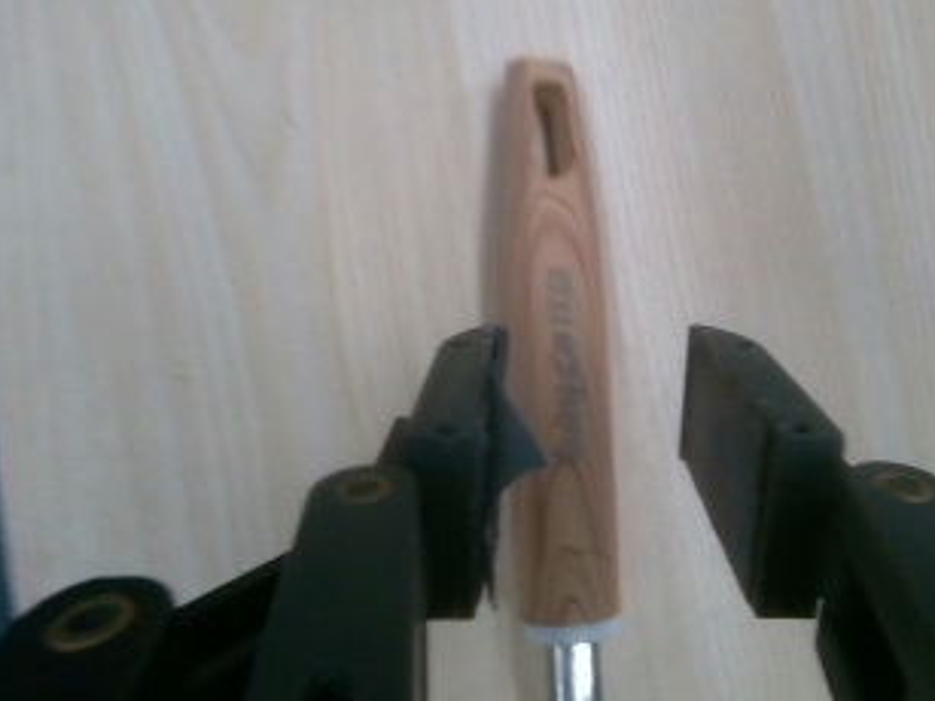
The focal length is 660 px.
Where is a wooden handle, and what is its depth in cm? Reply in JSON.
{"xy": [552, 205], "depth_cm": 14.2}
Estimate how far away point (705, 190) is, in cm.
15.9
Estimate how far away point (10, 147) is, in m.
0.14
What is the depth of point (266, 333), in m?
0.15
